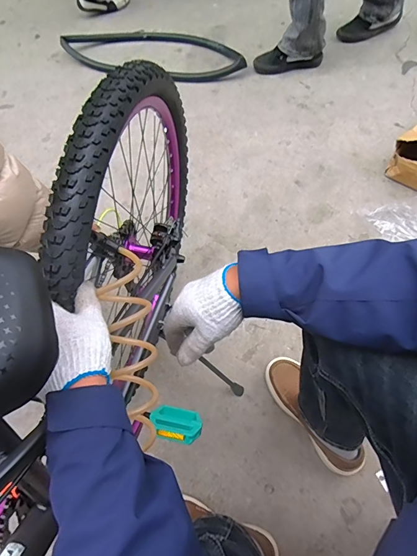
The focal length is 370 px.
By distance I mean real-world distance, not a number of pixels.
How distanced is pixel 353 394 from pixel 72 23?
197.8 centimetres

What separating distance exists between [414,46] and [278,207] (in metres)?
0.880

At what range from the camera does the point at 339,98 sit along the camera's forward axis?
4.364 ft

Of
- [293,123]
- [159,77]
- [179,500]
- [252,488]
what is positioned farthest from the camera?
[293,123]

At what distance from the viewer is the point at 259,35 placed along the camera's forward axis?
1.518 meters

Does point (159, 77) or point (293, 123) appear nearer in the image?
point (159, 77)

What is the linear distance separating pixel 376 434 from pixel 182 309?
0.277 meters

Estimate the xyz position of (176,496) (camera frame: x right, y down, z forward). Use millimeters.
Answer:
(-28, 190, 324)

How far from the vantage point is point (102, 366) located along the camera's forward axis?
373 millimetres

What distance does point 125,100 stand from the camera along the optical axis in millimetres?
478

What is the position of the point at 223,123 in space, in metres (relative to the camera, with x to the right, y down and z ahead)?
(0.053, -0.558, 1.342)

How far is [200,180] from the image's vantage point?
4.035ft

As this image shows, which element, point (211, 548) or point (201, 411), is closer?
point (211, 548)

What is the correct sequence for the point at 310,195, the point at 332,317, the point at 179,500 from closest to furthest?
the point at 179,500 → the point at 332,317 → the point at 310,195

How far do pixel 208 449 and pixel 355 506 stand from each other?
32.4cm

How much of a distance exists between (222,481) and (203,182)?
86.6 centimetres

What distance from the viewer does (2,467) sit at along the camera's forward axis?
34.6 cm

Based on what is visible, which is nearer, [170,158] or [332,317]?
[332,317]

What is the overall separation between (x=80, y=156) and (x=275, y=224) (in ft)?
2.540

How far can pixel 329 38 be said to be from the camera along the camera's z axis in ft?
4.920

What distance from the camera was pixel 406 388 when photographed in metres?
0.412

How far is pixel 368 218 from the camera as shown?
105.0 cm

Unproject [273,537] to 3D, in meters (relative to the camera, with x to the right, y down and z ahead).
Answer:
(0.132, 0.530, 0.758)
